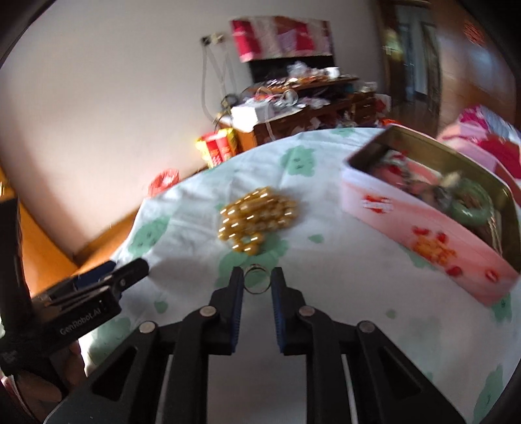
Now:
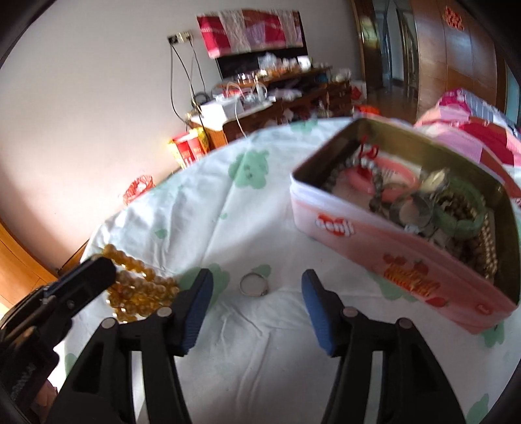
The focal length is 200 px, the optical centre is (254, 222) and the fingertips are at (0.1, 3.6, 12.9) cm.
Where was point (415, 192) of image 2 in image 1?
[436, 187]
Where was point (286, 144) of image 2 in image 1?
[328, 144]
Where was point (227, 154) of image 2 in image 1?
[277, 147]
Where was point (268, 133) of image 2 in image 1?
[310, 133]
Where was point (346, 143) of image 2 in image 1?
[379, 148]
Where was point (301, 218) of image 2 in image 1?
[348, 199]
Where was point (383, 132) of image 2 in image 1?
[411, 141]
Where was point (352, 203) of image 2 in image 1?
[393, 186]
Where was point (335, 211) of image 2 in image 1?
[379, 192]
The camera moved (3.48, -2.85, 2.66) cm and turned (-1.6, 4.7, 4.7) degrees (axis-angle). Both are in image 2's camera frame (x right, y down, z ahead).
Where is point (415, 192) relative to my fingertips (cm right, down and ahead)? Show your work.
Match in image 1: (436, 187)
Lens distortion: too large to triangulate
Depth: about 11.3 cm
Right of the camera: about 12.2 cm
Down from the camera: about -2.2 cm
Offset = (right, down, depth) - fingertips = (12.2, -2.2, 11.3) - (0.1, 3.6, 12.9) = (12.1, -5.8, -1.6) cm
Between the fingers? no
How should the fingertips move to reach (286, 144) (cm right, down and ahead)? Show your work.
Match in image 1: (328, 144)
Lens distortion: too large to triangulate
Depth: about 23.3 cm
Right of the camera: about 4.0 cm
Down from the camera: about -9.7 cm
Offset = (right, down, depth) - fingertips = (4.0, -9.7, 23.3) - (0.1, 3.6, 12.9) = (3.9, -13.3, 10.4) cm
Between the fingers? no
